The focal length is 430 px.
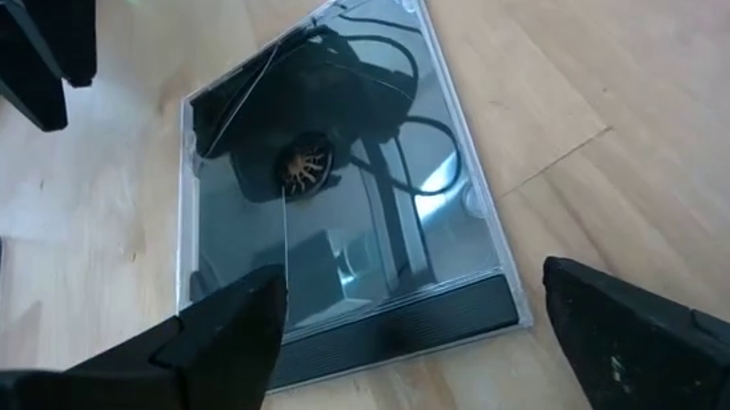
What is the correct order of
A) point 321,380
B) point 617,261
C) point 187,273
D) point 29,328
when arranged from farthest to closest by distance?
point 29,328, point 187,273, point 321,380, point 617,261

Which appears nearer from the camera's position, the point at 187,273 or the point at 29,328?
the point at 187,273

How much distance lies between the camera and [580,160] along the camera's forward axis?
100 mm

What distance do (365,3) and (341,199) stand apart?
7.4 centimetres

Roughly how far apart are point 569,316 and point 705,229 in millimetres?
32

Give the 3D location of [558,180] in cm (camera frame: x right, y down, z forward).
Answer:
(4.6, -0.6, 10.1)

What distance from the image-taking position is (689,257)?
0.086 m

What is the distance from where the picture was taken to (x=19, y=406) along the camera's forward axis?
37mm

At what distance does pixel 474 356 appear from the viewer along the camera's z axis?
3.94 inches

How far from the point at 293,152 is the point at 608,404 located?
0.379ft

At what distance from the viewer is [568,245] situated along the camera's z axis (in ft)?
0.320

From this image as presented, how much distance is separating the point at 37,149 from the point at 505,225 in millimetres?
303

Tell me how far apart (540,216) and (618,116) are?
30 millimetres

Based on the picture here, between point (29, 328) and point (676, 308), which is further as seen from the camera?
point (29, 328)

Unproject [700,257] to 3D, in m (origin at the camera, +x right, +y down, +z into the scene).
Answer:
(0.068, 0.011, 0.085)

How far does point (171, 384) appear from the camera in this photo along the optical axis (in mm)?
58

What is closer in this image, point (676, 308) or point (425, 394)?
point (676, 308)

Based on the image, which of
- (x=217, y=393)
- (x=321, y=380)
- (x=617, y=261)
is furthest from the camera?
(x=321, y=380)

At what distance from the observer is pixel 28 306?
22.7 cm

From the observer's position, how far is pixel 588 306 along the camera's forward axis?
87mm

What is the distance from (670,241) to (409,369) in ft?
0.214

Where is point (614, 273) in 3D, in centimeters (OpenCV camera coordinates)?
(5.5, 1.5, 9.3)

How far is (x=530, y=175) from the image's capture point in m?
0.105
